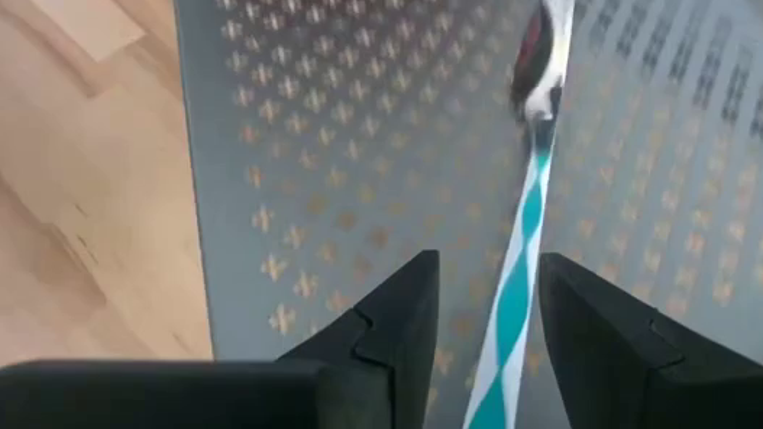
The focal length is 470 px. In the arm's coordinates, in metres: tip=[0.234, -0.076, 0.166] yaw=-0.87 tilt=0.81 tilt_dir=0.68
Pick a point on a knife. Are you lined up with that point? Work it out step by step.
Knife: at (533, 171)
Where the gripper would land if lowered vertically: (487, 300)
Error right in the image ~ 0.017 m
Error up in the image ~ 0.043 m
Image right, in the arm's axes = (cos(yaw), sin(yaw)) = (cos(-0.87), sin(-0.87)) = (0.645, -0.764)
Image up, in the arm's axes = (-sin(yaw), cos(yaw)) = (0.764, 0.645)
Move = error right * image right + error up * image up = 0.017 * (0.645, -0.764) + 0.043 * (0.764, 0.645) = (0.044, 0.015) m
New position = tip + move = (0.234, -0.076) + (0.044, 0.015) = (0.278, -0.061) m
Distance to move = sqrt(0.044**2 + 0.015**2) = 0.046 m
Lined up (within 0.02 m)? 0.046 >= 0.02, so no
